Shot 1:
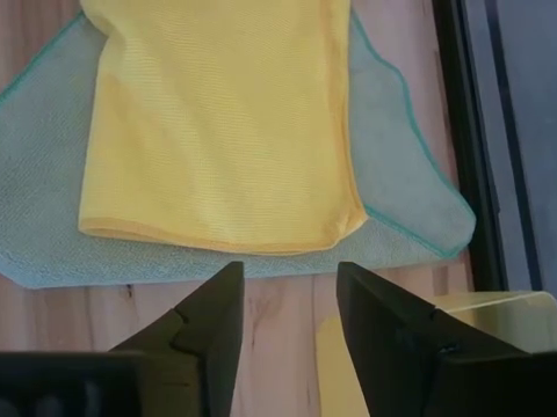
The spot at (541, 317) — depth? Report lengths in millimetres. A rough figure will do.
303 mm.
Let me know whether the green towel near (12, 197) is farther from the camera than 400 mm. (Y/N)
N.
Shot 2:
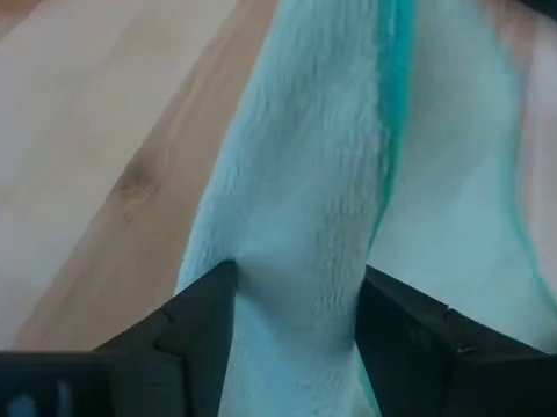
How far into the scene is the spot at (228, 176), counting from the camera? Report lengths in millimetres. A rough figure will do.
103 mm.
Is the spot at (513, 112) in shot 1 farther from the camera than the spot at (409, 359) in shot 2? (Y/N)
Y.
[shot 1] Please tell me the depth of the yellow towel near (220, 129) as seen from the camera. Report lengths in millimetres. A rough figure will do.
231 mm.
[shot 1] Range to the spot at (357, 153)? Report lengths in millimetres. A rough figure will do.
311 mm.
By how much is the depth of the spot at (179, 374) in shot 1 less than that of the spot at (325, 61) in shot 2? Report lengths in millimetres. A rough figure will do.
57 mm.
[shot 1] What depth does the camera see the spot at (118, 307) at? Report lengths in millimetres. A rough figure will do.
228 mm.
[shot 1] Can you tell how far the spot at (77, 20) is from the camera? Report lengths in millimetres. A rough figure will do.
232 mm.
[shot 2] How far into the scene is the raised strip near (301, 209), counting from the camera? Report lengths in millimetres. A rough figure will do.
100 mm.
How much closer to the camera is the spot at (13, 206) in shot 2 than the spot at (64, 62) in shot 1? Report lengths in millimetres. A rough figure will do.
72 mm.
